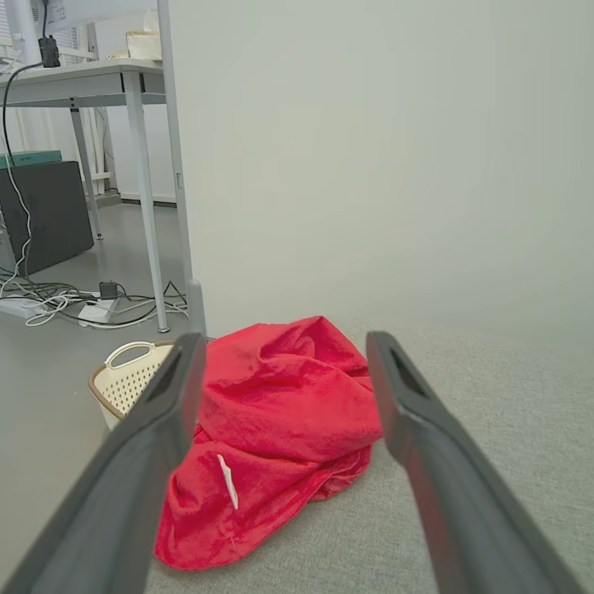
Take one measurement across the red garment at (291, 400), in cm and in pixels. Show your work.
Actual size ~ 18.7 cm
Edge pixels: (247, 554), (315, 318)
Size in the image = sqrt((315 - 247)**2 + (554 - 318)**2) = 246 px
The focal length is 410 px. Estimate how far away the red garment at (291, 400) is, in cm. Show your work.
Depth = focal length * actual size / size in the image = 410 * 18.7 / 246 = 31.2 cm
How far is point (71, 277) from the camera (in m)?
1.87
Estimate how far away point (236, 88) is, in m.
0.82
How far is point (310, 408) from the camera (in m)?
0.30
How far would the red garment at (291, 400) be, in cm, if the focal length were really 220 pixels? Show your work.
Depth = focal length * actual size / size in the image = 220 * 18.7 / 246 = 16.7 cm
